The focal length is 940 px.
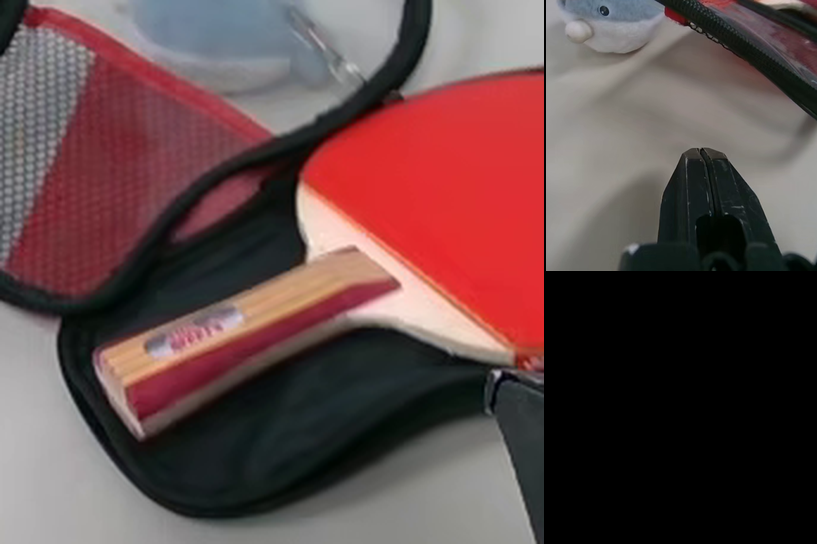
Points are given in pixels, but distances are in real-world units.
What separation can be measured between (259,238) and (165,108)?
77 mm

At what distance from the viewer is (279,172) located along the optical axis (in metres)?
0.359

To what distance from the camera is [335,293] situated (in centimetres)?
29.5

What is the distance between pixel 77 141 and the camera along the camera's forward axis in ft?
1.187

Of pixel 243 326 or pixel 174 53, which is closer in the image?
pixel 243 326

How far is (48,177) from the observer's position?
35.2 cm

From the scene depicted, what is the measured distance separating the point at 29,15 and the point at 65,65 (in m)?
0.032

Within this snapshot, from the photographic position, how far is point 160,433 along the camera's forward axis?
27.5cm

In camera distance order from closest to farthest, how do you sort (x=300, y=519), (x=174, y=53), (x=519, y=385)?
(x=519, y=385) < (x=300, y=519) < (x=174, y=53)

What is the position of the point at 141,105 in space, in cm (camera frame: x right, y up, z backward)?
(-5.2, 6.6, -37.4)

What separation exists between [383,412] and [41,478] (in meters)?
0.101

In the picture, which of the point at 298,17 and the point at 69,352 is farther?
the point at 298,17

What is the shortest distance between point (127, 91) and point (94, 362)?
13.0cm

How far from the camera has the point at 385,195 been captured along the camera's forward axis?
0.338 meters

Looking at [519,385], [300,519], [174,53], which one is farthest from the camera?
[174,53]

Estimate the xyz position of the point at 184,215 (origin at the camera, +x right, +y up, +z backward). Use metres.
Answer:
(-0.032, 0.021, -0.341)

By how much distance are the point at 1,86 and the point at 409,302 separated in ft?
0.616

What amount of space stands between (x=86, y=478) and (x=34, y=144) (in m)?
0.147

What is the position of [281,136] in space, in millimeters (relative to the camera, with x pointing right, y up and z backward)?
(2, 51, -366)

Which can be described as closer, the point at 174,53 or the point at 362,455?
the point at 362,455

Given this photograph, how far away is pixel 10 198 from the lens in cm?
34.5

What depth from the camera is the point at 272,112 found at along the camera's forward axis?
1.321 feet

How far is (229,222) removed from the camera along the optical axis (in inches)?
13.37
